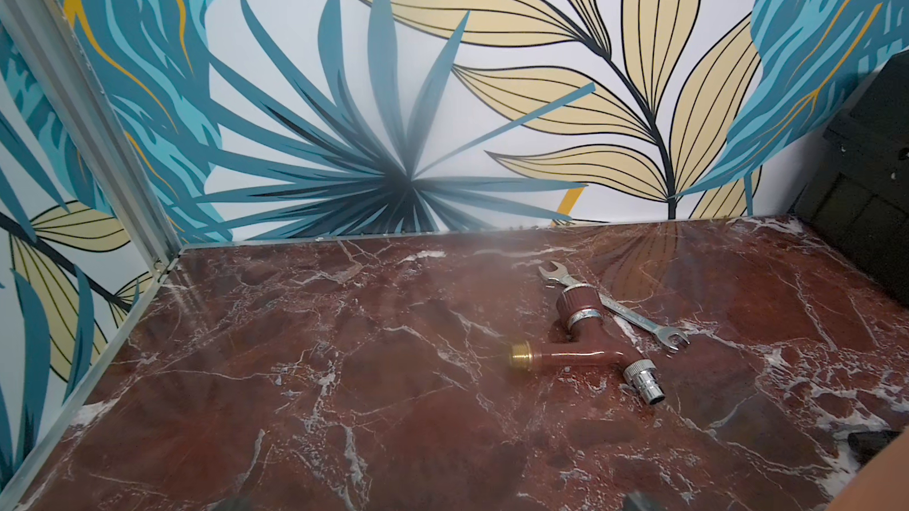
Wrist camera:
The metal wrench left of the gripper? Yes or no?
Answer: No.
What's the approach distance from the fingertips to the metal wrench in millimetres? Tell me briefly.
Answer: Looks like 305 millimetres.
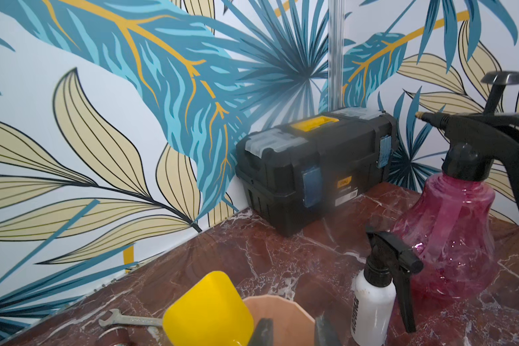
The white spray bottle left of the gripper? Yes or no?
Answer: No.
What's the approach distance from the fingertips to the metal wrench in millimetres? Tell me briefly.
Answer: Looks like 184 millimetres.
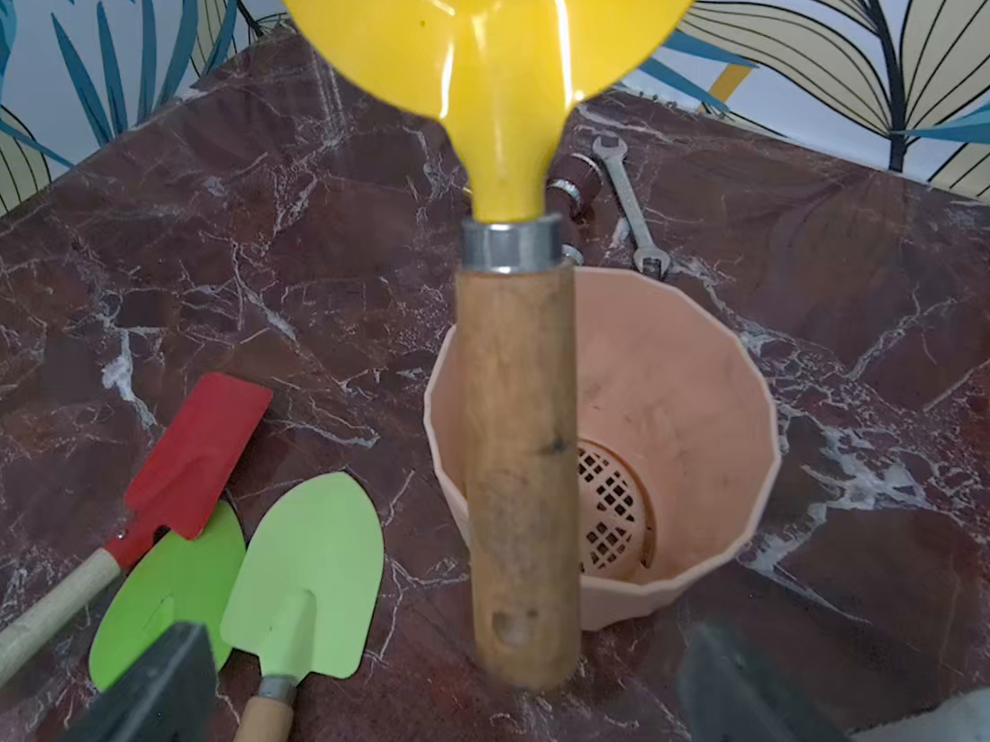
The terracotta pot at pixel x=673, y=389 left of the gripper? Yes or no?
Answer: No.
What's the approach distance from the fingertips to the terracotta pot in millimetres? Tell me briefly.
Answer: Looks like 193 millimetres.
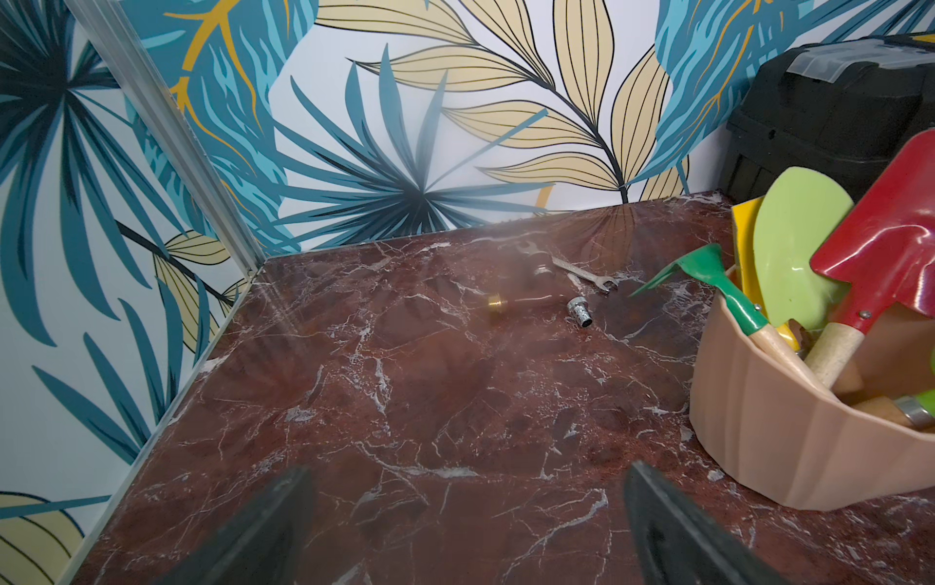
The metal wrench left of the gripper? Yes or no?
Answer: No.
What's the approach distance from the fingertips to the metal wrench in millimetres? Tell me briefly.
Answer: Looks like 309 millimetres.
